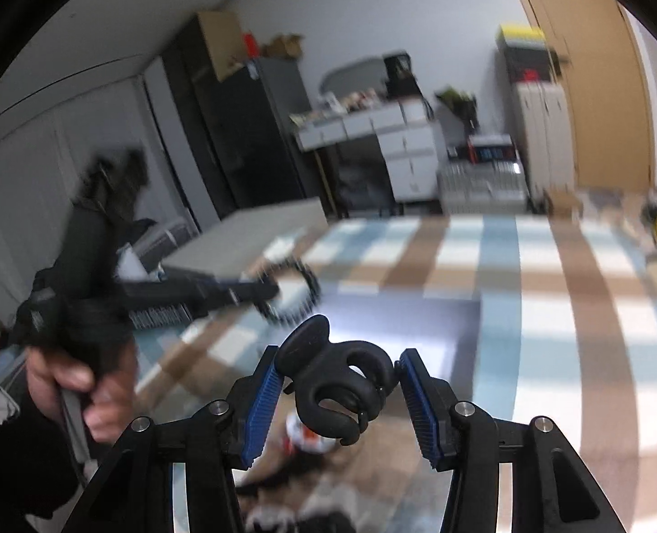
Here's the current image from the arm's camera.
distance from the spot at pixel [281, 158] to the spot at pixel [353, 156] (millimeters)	590
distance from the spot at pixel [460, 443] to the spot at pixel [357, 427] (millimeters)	54
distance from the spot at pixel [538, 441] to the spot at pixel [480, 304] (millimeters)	181
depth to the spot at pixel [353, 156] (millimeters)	2160
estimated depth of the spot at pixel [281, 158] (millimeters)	2002
